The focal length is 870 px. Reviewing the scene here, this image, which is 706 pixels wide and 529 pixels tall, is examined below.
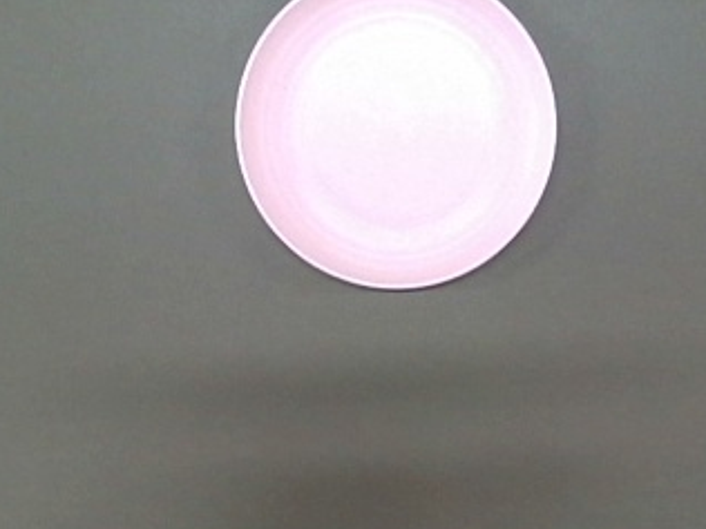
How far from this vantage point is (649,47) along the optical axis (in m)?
0.546

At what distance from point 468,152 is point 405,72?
0.064m

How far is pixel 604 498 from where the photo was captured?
572mm

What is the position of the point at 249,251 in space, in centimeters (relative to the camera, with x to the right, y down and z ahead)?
(-6.6, -0.8, 57.2)

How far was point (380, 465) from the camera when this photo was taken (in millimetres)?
578

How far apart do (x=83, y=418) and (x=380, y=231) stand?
235 millimetres

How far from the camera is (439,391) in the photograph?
0.573 meters

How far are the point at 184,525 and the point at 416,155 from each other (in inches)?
11.56

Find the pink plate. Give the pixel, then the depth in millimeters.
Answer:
(396, 128), 553 millimeters

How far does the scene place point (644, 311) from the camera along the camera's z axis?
1.846 ft

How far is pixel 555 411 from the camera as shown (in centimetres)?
57.0

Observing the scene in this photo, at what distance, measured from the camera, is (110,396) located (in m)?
0.584

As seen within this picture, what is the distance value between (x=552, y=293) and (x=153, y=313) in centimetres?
26.4

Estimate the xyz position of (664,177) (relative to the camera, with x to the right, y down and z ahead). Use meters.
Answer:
(0.204, -0.057, 0.555)

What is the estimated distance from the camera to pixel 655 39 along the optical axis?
1.787ft
